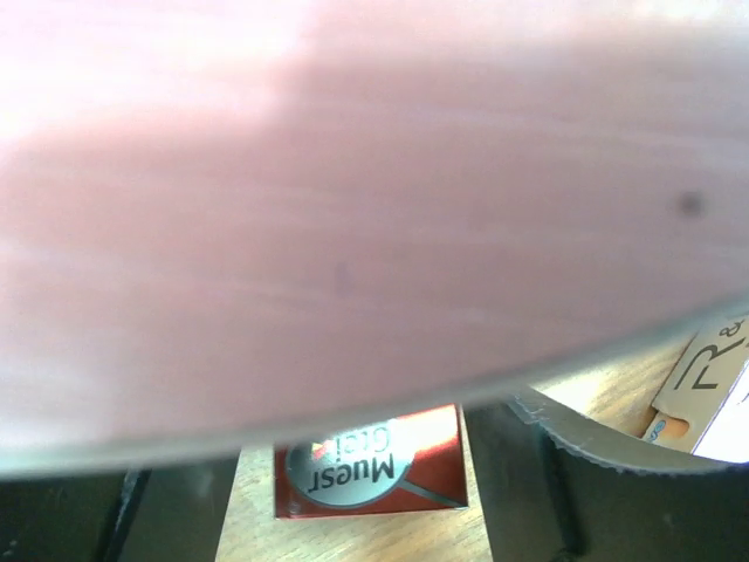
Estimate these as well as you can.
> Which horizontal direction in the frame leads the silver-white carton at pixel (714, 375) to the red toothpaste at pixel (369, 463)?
left
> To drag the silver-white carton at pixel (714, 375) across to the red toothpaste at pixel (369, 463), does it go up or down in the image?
down
